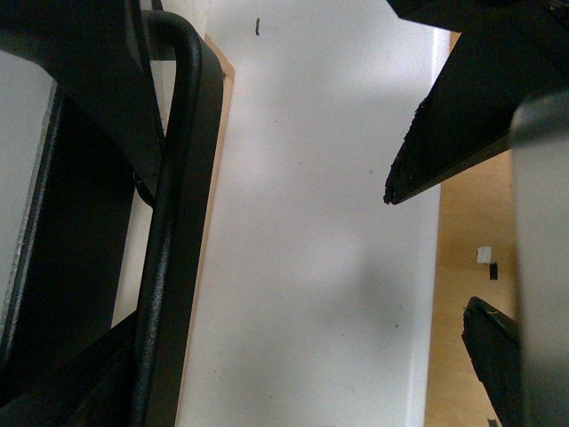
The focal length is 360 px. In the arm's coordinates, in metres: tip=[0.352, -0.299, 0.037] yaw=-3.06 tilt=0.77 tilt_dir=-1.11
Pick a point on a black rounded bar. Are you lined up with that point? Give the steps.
Black rounded bar: pixel (173, 223)
Going straight down, the gripper lands at: (364, 288)
Error right in the image ≈ -0.025 m
Error up in the image ≈ 0.015 m
Image right, in the arm's axes = (cos(yaw), sin(yaw)) = (cos(-3.06), sin(-3.06)) = (-0.997, -0.082)
Image up, in the arm's axes = (-sin(yaw), cos(yaw)) = (0.082, -0.997)
Move = error right · image right + error up · image up = -0.025 · (-0.997, -0.082) + 0.015 · (0.082, -0.997) = (0.026, -0.013) m
Goal = tip + move = (0.352, -0.299) + (0.026, -0.013) = (0.378, -0.312) m
Distance to move = √(0.026² + (-0.013)²) = 0.029 m
Lined up (within 0.02 m)? 0.029 ≥ 0.02, so no
